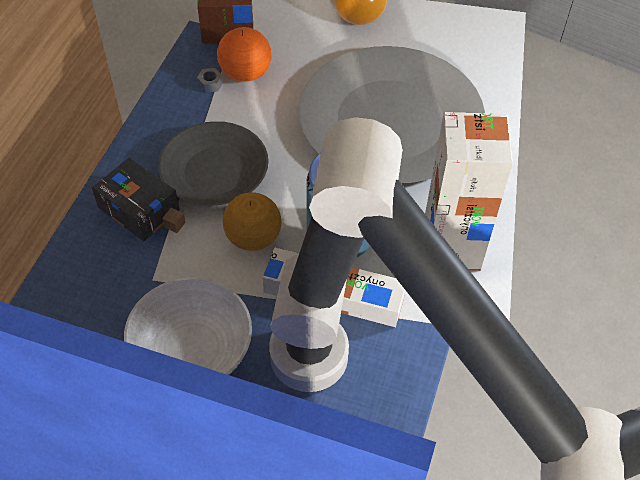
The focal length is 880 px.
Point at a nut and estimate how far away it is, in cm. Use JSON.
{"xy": [210, 76], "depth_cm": 129.7}
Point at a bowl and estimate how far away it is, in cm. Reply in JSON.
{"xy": [192, 323], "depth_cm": 106.2}
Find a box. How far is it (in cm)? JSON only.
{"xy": [223, 18], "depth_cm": 130.7}
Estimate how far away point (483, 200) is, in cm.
99.6
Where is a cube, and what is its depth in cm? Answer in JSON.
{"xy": [174, 220], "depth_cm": 112.9}
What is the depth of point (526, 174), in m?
2.141
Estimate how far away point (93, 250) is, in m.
1.126
